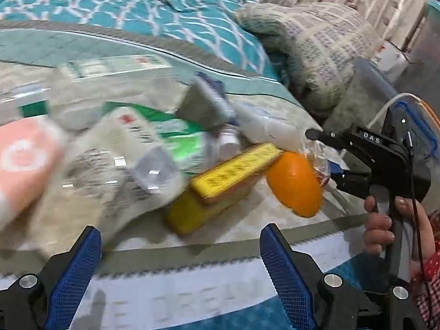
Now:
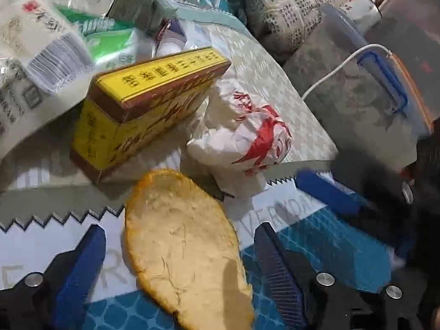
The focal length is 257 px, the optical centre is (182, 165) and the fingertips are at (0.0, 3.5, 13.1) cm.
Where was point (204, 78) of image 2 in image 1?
[263, 169]
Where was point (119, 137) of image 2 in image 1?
[203, 217]
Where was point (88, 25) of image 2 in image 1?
[166, 126]
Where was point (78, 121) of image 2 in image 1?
[172, 206]
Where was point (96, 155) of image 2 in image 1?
[185, 226]
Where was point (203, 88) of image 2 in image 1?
[260, 174]
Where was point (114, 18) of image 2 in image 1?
[185, 120]
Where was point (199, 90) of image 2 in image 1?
[258, 176]
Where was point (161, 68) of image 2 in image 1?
[232, 169]
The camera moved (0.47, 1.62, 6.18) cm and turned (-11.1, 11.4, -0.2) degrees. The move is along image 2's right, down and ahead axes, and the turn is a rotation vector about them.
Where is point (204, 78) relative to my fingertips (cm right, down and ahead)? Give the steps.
In image 1: (263, 169)
Lens distortion: too large to triangulate
Estimated depth ≈ 15.3 cm
Right of the camera ≈ 1.4 cm
Down from the camera ≈ -5.5 cm
From the fingertips = (right, down, depth) - fingertips = (1.4, -5.5, 15.3) - (0.0, 3.5, 13.1) = (1.4, -9.0, 2.2) cm
Between the fingers? no
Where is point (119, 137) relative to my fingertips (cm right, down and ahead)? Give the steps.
In image 1: (203, 217)
Lens distortion: too large to triangulate
Estimated depth ≈ 11.3 cm
Right of the camera = (x - centre x) · depth / focal length = (119 - 182) · 11.3 / 257 = -2.8 cm
Down from the camera = (y - centre y) · depth / focal length = (137 - 165) · 11.3 / 257 = -1.2 cm
From the fingertips = (right, down, depth) - fingertips = (-2.8, -1.2, 11.3) - (0.0, 3.5, 13.1) = (-2.8, -4.7, -1.8) cm
Between the fingers? no
